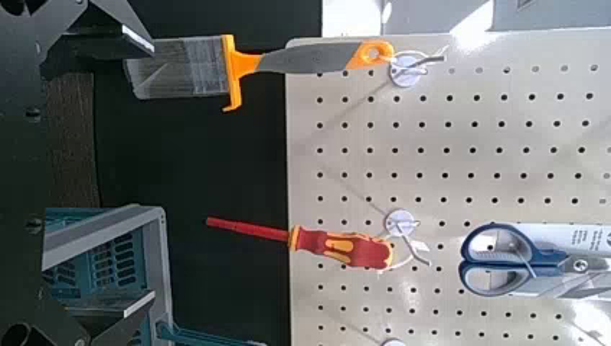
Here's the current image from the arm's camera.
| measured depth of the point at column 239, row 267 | 42.1 cm |
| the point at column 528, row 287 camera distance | 28.9 cm |
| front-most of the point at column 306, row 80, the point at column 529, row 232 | the point at column 529, row 232 |
